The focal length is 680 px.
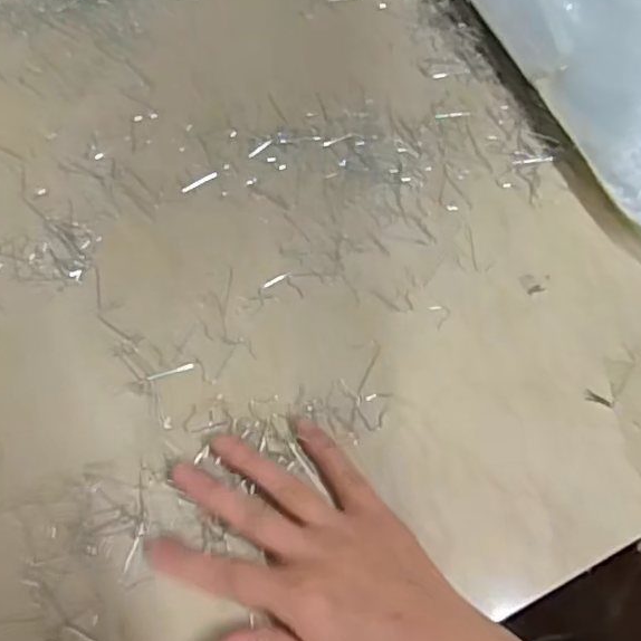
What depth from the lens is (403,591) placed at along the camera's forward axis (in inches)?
12.08

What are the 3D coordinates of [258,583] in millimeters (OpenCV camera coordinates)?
(-30, 119, 309)

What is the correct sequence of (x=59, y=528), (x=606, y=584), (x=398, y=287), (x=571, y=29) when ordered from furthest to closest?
(x=606, y=584), (x=571, y=29), (x=398, y=287), (x=59, y=528)

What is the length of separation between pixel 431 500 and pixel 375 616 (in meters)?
0.081

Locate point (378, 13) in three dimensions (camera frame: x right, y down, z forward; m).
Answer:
(0.041, -0.232, 0.516)

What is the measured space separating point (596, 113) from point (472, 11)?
0.138m

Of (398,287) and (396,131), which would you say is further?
(396,131)

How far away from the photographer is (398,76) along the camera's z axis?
489 mm

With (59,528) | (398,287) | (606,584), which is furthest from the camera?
(606,584)

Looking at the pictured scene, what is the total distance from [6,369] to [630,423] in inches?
13.71

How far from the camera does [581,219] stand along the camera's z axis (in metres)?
0.443

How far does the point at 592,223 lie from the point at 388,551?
0.250 meters

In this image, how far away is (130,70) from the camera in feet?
1.553

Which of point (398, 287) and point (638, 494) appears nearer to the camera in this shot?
point (638, 494)

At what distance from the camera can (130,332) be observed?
1.265 ft

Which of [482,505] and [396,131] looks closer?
[482,505]

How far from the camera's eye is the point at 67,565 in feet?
1.081

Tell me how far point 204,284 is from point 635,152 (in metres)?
0.273

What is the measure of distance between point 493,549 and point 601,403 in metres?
0.106

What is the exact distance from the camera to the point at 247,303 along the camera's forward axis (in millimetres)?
403

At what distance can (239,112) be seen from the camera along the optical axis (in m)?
0.467

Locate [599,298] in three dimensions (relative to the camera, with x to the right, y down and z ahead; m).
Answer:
(0.165, -0.013, 0.421)

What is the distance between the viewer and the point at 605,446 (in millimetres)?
381
